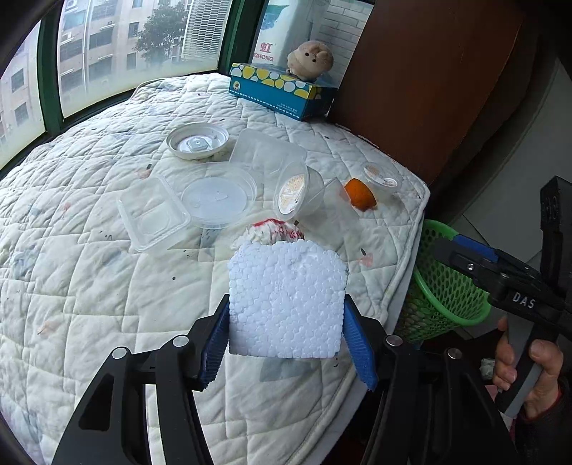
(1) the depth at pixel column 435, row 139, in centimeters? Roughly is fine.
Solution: 35 centimeters.
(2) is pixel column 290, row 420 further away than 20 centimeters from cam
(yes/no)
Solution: No.
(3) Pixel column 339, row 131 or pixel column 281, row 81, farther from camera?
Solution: Pixel column 339, row 131.
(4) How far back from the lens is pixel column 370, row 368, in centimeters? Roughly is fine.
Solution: 7 centimeters.
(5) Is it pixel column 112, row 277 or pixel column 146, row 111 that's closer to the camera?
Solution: Pixel column 112, row 277.
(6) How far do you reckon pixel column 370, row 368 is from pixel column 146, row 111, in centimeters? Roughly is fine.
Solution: 54 centimeters.
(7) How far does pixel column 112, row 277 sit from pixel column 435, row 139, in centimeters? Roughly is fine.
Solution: 58 centimeters.
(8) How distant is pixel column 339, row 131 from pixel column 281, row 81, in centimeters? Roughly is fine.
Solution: 17 centimeters.
